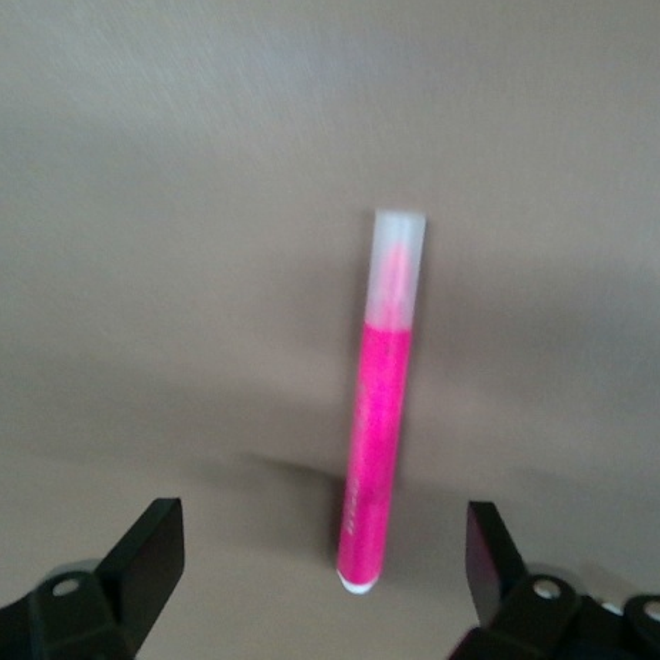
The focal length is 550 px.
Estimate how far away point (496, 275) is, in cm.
17.9
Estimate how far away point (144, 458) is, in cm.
20.0
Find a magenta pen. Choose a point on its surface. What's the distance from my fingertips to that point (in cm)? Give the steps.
Where the fingertips would meet: at (330, 520), depth ≈ 16.4 cm
Magenta pen: at (394, 260), depth ≈ 17.3 cm
Ahead = object depth - fingertip depth = 17.3 - 16.4 = 0.9 cm
Right of the fingertips ≈ 1.9 cm
Down from the fingertips ≈ -7.8 cm
Total distance = √(ahead² + right² + down²) = √(0.9² + 1.9² + (-7.8)²) = 8.1 cm
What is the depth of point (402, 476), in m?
0.197
